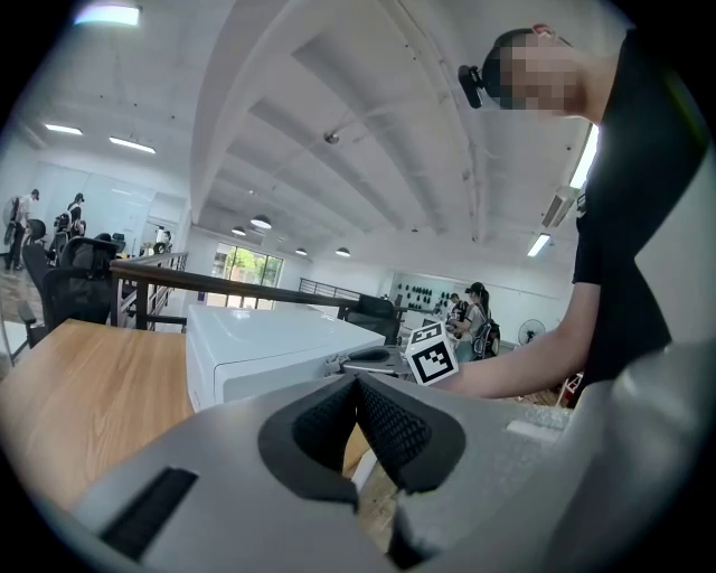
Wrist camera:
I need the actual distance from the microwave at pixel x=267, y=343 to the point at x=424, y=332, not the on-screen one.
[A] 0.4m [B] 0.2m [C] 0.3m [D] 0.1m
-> [C]
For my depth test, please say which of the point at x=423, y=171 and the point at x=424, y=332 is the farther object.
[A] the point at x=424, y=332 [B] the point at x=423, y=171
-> [B]
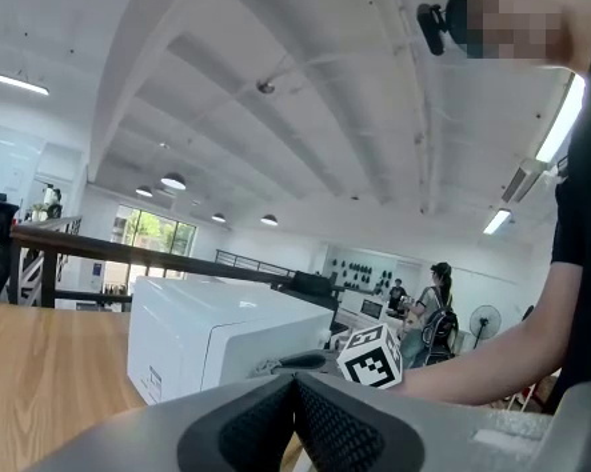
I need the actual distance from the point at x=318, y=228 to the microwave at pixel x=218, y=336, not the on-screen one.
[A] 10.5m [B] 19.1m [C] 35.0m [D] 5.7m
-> [D]
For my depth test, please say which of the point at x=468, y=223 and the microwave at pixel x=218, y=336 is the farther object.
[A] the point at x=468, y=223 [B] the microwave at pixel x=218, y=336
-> [A]
